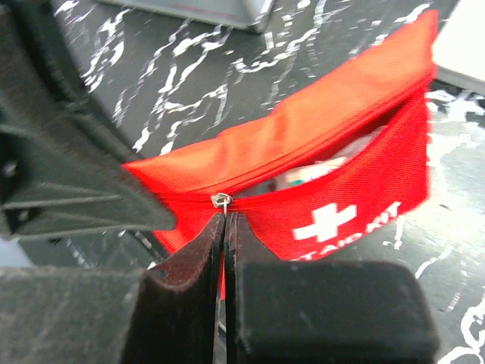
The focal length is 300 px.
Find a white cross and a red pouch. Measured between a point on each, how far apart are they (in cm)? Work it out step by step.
White cross: pixel (327, 220), depth ≈ 16.0 cm
Red pouch: pixel (304, 221), depth ≈ 15.7 cm
Gap across the image ≈ 1.3 cm
Depth gap = 16.0 - 15.7 = 0.3 cm
Distance = √(gap across the image² + depth gap²) = √(1.3² + 0.3²) = 1.3 cm
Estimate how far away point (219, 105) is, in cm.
29.7
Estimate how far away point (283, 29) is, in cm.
28.1
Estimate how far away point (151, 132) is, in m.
0.32
